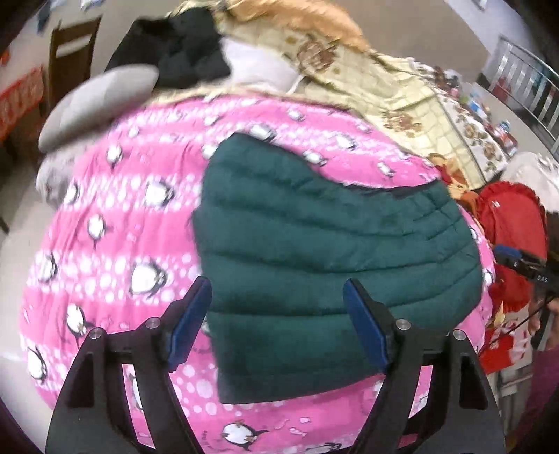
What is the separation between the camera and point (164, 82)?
51.6 cm

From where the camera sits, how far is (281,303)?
6.14 inches

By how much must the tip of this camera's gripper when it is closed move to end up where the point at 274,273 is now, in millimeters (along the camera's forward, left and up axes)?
(39, 2, -1)

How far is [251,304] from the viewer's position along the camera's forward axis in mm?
151

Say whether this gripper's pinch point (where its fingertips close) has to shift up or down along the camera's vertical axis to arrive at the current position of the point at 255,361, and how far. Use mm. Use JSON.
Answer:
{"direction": "down", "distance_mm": 60}

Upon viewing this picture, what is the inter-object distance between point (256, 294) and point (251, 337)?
3.3cm

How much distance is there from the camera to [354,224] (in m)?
0.220

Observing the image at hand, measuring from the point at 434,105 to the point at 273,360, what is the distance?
1.262 m

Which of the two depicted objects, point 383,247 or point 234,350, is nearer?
point 234,350

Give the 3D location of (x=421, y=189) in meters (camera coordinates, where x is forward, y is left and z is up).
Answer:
(0.340, -0.276, 0.075)

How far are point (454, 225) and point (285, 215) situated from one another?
0.343m

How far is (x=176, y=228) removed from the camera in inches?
10.95

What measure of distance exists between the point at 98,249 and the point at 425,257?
43.2 cm

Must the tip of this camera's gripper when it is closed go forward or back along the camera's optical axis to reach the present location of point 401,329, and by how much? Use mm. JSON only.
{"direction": "back", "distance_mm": 63}

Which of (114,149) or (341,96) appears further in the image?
(341,96)

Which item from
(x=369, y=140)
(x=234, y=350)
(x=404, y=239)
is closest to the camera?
(x=234, y=350)

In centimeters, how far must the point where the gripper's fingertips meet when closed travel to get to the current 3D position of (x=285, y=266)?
4.7

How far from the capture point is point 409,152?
2.062 feet

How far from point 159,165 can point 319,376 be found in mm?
359

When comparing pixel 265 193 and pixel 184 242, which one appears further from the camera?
pixel 184 242

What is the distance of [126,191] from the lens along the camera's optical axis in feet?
0.906

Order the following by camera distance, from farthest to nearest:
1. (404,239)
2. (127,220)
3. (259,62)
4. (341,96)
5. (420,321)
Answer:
1. (341,96)
2. (259,62)
3. (127,220)
4. (404,239)
5. (420,321)

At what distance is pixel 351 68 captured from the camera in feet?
2.563

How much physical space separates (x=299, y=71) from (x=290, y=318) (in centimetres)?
97.0

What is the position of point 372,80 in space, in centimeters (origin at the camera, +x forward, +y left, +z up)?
(83.4, -49.5, 76.2)

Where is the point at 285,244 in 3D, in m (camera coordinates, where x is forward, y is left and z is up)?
(0.185, -0.008, -0.014)

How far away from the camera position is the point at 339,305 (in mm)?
166
